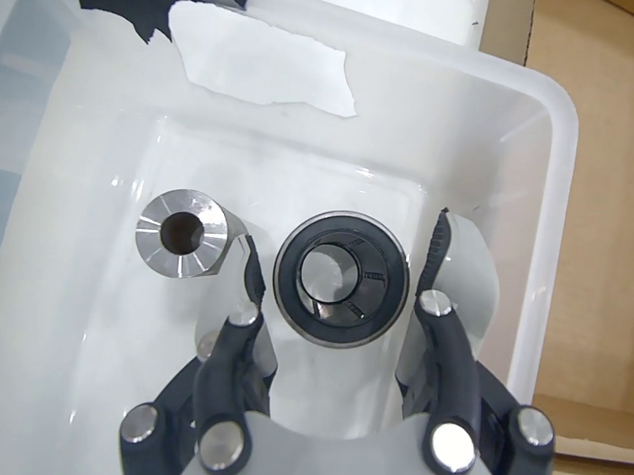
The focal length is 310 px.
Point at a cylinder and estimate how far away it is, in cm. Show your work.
Position in the image: (206, 249)
Edges: (158, 273), (210, 197)
Size in the image = √((210 - 158)² + (273 - 197)²) = 92 px
Physical size ≈ 3.8 cm
Depth = focal length × physical size / size in the image = 310 × 3.8 / 92 = 12.8 cm
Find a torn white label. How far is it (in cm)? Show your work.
Position in the image: (257, 62)
Edges: (171, 34), (350, 90)
Size in the image = √((350 - 171)² + (90 - 34)²) = 188 px
Physical size ≈ 7.2 cm
Depth = focal length × physical size / size in the image = 310 × 7.2 / 188 = 11.9 cm
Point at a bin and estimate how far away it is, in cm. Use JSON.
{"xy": [550, 120], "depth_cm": 10.2}
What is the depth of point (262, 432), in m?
0.060
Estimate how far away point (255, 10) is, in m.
0.097
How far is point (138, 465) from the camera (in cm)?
6.1
